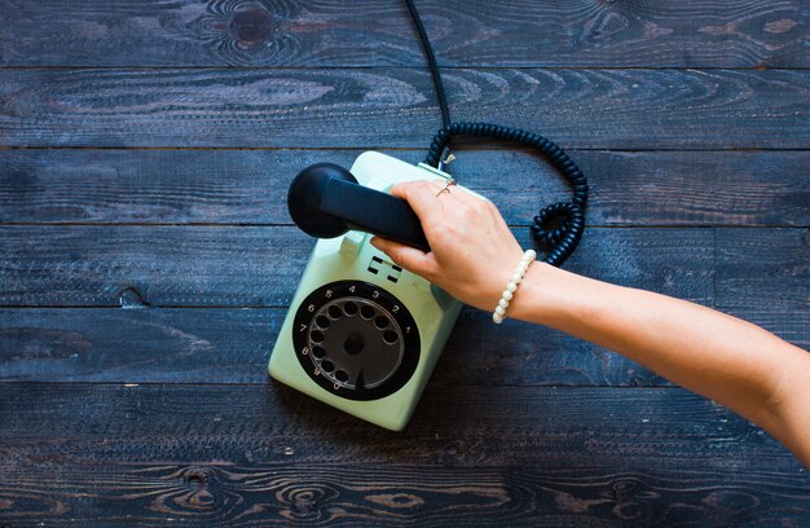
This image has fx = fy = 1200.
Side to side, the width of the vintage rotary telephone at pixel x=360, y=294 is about 13.7 cm.
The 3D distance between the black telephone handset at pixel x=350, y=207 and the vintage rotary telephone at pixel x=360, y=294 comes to 12.0 cm.
